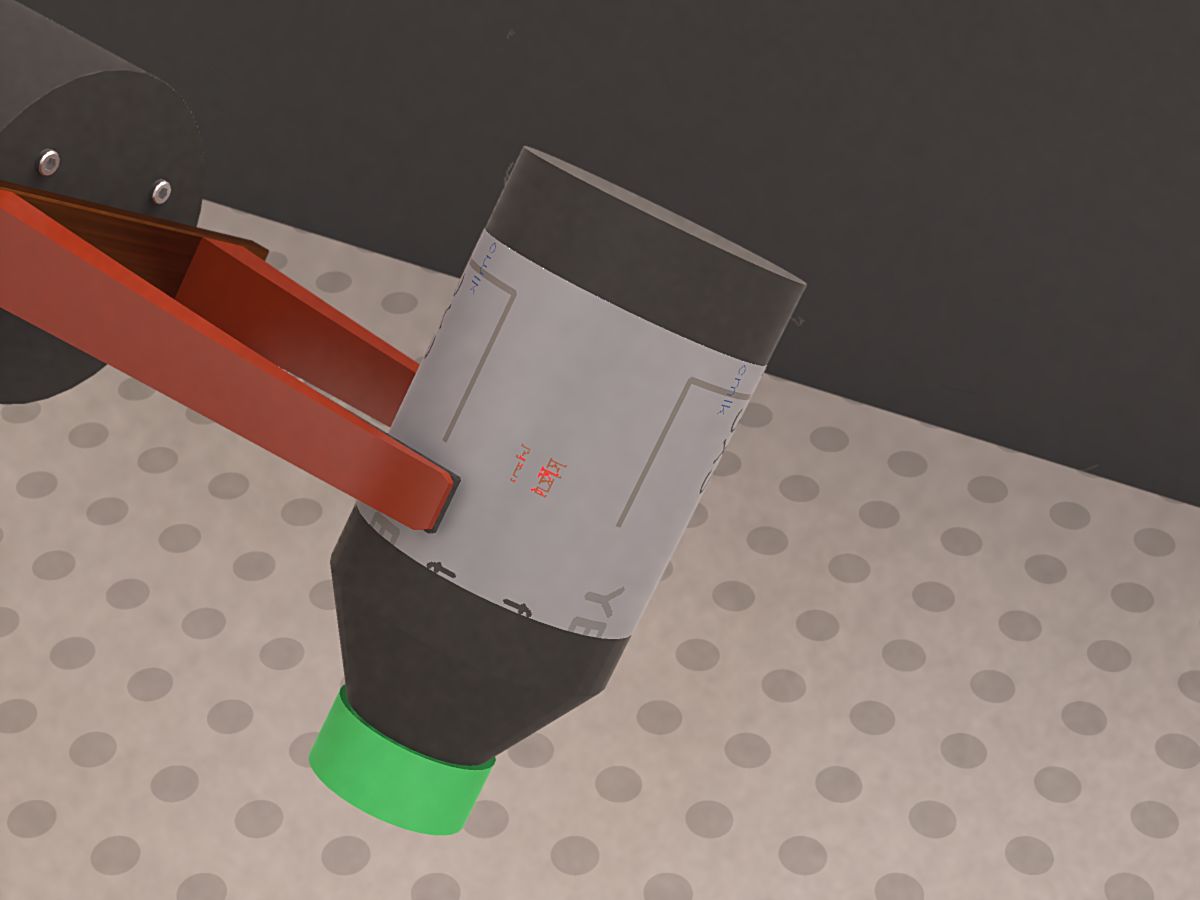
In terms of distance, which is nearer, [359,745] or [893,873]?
[359,745]

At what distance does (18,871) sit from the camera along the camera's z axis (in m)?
0.505

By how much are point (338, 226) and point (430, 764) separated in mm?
391

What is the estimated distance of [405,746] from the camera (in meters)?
0.342

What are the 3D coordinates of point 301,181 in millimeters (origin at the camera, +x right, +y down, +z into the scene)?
(-103, -92, 700)

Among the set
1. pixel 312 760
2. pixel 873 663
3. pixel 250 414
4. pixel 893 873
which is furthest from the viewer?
pixel 873 663

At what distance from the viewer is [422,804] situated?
343 mm

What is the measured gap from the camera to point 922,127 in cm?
57.8

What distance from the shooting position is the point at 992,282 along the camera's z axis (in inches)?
23.58

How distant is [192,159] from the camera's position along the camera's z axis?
0.408 metres

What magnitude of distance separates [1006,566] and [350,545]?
0.990 feet

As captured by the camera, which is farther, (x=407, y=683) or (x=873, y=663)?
(x=873, y=663)

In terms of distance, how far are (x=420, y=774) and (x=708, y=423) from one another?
77 mm

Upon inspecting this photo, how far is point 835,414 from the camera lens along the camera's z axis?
64.4 cm

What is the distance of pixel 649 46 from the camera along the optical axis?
60.3 cm

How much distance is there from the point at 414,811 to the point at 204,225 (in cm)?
41.2

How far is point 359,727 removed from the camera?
0.343 meters

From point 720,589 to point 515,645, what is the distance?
0.262m

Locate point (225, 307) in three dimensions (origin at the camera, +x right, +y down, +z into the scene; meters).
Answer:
(-0.075, -0.029, 0.410)

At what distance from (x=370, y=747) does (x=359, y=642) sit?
0.061ft

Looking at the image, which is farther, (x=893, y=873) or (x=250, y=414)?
(x=893, y=873)

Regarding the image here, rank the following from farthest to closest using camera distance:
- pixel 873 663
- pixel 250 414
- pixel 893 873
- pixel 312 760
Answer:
1. pixel 873 663
2. pixel 893 873
3. pixel 312 760
4. pixel 250 414

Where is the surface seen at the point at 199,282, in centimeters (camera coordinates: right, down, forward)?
(-8.1, -3.4, 41.3)
